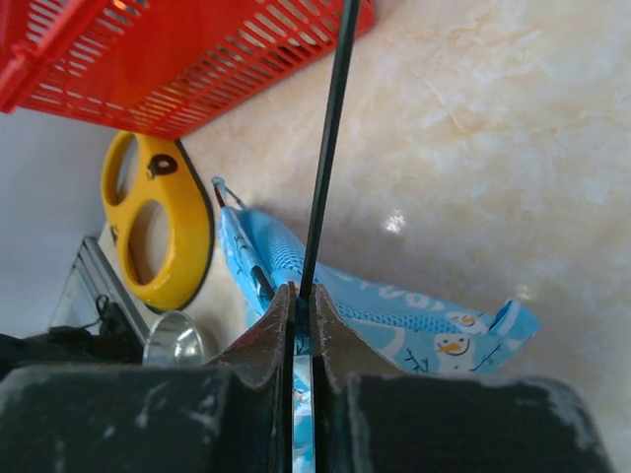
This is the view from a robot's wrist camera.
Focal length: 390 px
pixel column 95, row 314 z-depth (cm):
72.6
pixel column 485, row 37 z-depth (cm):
33.7
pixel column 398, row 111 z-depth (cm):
38.2
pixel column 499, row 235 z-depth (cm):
31.0
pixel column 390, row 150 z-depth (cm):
38.2
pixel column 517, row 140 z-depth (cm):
31.1
